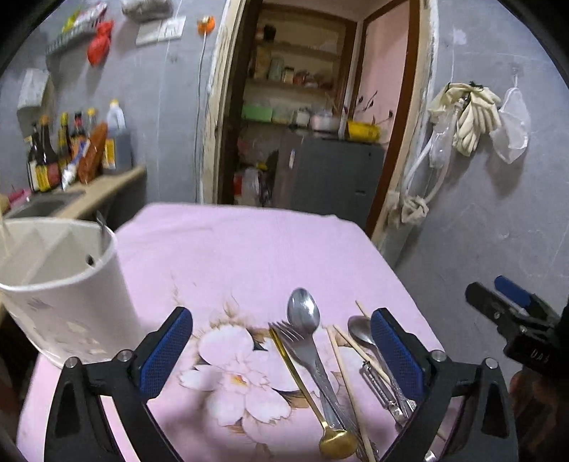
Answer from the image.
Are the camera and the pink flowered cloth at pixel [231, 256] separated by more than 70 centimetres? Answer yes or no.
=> No
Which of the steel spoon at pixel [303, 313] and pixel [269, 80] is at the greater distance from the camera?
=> I think pixel [269, 80].
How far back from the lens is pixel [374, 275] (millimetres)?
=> It's 326 millimetres away.
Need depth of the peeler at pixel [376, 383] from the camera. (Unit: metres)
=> It's 0.161 metres away.
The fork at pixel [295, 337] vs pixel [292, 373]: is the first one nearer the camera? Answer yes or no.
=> No
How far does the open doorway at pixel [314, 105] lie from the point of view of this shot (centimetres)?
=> 177.0 centimetres.
